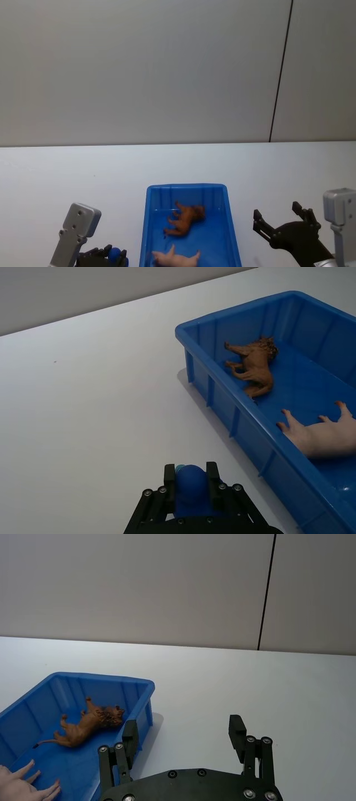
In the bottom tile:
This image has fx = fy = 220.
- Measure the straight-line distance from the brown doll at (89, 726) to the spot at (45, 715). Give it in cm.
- Around 8.1 centimetres
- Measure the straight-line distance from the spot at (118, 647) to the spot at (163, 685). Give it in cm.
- Around 21.4 centimetres
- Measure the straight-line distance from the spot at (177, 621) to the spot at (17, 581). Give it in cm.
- Around 44.1 centimetres
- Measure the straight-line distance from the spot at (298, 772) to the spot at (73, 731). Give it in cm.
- Around 30.0 centimetres
